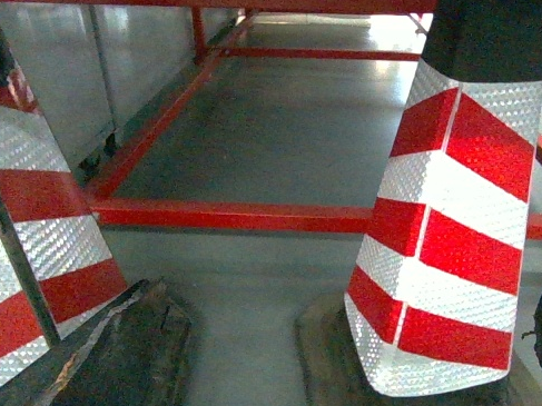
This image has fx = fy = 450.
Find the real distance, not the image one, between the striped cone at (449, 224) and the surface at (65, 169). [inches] roughly 17.5 in
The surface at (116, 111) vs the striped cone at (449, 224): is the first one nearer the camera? no
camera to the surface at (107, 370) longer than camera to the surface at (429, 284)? no
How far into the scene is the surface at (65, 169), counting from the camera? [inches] roughly 21.5 in
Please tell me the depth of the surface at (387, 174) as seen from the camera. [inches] roughly 22.6 in
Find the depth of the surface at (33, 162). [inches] roughly 19.8 in
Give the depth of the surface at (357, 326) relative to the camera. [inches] roughly 26.1 in
